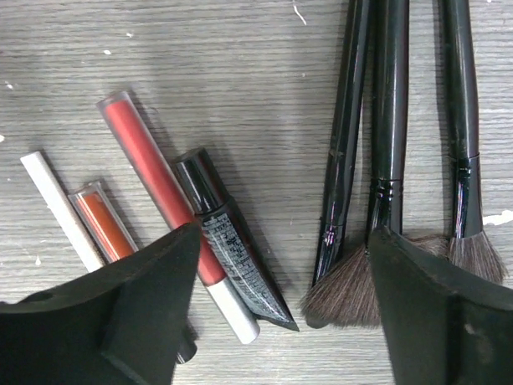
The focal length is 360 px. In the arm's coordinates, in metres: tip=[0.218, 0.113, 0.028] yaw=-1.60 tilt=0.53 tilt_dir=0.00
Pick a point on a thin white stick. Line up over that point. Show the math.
Thin white stick: at (33, 161)
Where the gripper would land: (283, 211)
Error right in the picture ~ -0.108 m
Error up in the picture ~ 0.026 m
Picture right, in the arm's axes = (cos(yaw), sin(yaw)) = (cos(-1.60), sin(-1.60)) = (-0.029, -1.000)
Picture up, in the arm's axes = (-sin(yaw), cos(yaw)) = (1.000, -0.029)
Move = error right * picture right + error up * picture up = -0.108 * (-0.029, -1.000) + 0.026 * (1.000, -0.029) = (0.029, 0.107) m
Target = tip + move = (0.218, 0.113) + (0.029, 0.107) = (0.247, 0.220) m
Distance to move = sqrt(0.029**2 + 0.107**2) = 0.111 m
Lined up to begin with (within 0.02 m)? 0.111 >= 0.02, so no
